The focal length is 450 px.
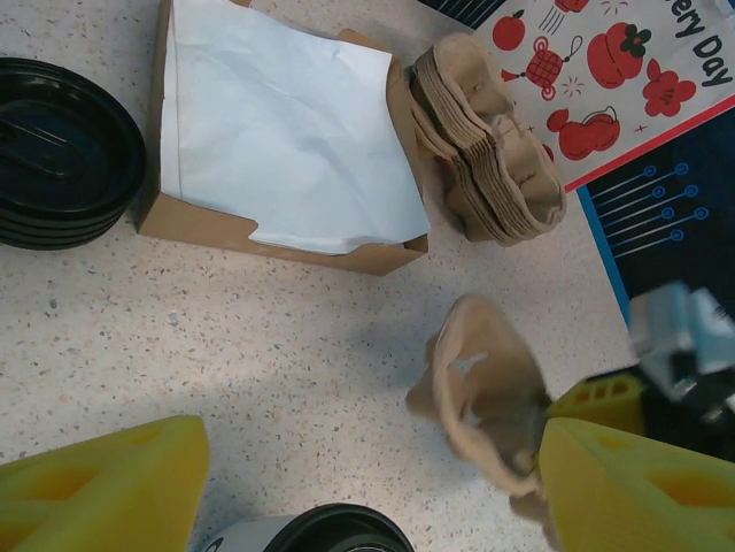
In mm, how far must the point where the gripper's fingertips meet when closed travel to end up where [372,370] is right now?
272

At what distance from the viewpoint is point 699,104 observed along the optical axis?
1.284ft

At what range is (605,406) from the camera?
0.843 feet

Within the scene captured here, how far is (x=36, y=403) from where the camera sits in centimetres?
22.7

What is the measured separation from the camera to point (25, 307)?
0.781 ft

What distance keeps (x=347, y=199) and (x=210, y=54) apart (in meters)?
0.146

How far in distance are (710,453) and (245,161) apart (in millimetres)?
319

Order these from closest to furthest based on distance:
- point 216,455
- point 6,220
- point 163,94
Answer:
point 6,220 < point 216,455 < point 163,94

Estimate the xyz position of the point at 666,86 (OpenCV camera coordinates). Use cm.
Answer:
(27.5, -17.3, 40.6)

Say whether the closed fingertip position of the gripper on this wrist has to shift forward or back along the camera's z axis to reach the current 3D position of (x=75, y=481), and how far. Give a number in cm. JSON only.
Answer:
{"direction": "back", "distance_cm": 2.3}

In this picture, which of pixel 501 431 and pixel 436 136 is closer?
pixel 501 431

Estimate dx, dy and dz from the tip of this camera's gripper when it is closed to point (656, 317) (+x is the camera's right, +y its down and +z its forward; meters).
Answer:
(0.132, -0.015, 0.112)

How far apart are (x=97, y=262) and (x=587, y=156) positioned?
458 millimetres

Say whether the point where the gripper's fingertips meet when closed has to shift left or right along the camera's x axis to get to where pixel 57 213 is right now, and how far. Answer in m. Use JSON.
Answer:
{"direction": "left", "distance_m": 0.152}

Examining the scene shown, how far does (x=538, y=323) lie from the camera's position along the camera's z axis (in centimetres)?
52.9

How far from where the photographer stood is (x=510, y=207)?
1.385ft

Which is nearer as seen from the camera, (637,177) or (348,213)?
(348,213)

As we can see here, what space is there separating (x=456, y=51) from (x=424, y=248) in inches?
8.51

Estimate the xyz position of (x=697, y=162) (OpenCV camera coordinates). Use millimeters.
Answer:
(489, -167, 655)

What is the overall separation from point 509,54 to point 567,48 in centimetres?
6.5

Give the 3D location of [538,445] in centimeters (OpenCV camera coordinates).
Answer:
(10.2, 10.2, 26.6)

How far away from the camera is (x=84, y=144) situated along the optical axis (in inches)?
9.57

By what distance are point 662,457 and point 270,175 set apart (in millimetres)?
298

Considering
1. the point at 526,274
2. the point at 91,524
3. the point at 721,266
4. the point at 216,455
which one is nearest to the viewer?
the point at 91,524

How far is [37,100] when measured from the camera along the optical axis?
0.760 ft

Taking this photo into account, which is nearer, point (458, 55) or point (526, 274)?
point (458, 55)

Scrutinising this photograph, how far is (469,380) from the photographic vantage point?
0.308 m
